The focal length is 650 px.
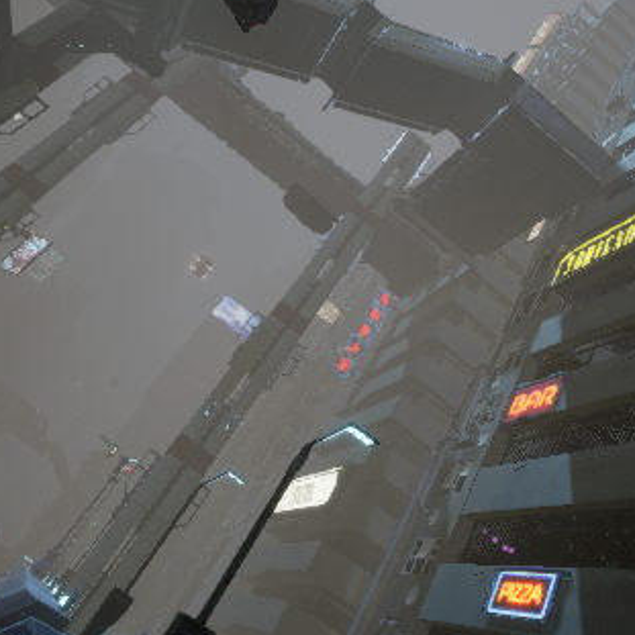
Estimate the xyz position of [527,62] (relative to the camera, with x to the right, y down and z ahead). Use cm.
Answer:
(2350, -2854, 6719)

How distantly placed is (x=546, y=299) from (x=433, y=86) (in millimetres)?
10932

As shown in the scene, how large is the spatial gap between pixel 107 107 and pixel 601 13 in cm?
5206

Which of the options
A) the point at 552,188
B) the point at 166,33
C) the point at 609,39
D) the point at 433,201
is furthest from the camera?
the point at 609,39

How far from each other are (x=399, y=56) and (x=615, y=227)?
11.7 metres

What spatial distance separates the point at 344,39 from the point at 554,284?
14.0 meters

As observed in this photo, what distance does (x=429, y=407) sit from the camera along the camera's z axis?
131ft

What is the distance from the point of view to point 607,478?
14880 millimetres

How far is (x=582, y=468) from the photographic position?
15922 mm

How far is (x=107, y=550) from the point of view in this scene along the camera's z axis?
32902 millimetres

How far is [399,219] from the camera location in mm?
44960

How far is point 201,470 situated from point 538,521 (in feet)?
70.2

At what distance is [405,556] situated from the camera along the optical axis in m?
25.0

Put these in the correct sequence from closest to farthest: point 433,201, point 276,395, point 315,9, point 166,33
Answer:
point 315,9 → point 166,33 → point 433,201 → point 276,395

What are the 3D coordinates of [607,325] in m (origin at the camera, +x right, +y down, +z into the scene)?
(8.88, 0.22, 19.03)

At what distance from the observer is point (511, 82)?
91.4 feet

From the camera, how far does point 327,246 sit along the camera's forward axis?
135 feet

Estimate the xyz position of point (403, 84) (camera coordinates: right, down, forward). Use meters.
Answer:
(3.95, -10.65, 28.30)

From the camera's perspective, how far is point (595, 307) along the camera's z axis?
66.5ft

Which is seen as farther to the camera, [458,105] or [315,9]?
[458,105]

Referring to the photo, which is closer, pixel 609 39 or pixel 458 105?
pixel 458 105

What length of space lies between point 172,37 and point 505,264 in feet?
91.3
